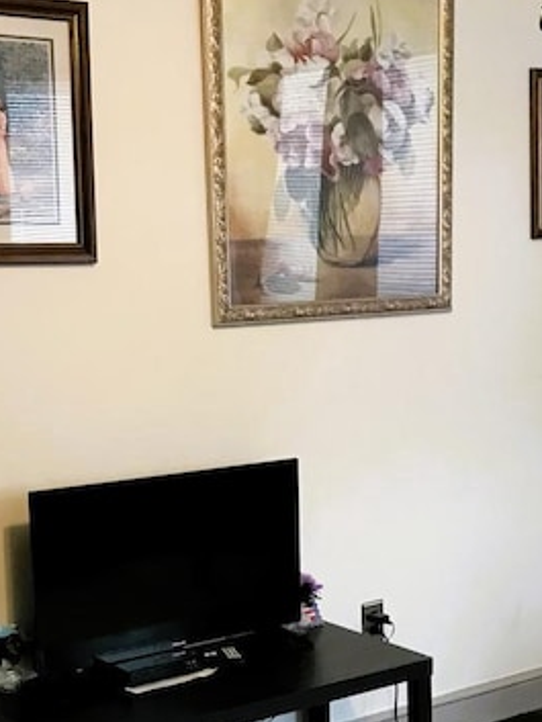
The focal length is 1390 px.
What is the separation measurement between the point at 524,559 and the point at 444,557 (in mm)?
353

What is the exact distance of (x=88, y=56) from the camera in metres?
3.54

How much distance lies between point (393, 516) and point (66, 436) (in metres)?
1.10

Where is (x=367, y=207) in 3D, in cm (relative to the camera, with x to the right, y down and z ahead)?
(28, -44, 403)

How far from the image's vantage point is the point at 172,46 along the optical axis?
368 centimetres

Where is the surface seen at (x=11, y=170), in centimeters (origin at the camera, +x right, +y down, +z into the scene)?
(-62, -45, 344)

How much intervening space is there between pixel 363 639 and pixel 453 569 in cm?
64

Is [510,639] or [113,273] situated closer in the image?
[113,273]

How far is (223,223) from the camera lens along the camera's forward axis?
12.4ft

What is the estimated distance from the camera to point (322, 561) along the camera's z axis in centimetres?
401

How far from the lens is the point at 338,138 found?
13.0ft

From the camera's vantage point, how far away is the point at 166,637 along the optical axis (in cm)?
357

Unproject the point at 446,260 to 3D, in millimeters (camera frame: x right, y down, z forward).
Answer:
(532, -302, 4202)

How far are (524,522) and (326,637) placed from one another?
39.2 inches

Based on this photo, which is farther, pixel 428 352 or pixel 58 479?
pixel 428 352

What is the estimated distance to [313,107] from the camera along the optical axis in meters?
3.92

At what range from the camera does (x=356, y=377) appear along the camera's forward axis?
13.3 feet

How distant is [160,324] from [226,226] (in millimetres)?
325

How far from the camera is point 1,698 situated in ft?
11.1

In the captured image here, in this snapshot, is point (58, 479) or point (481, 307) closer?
point (58, 479)

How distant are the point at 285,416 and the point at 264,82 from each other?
2.99 feet
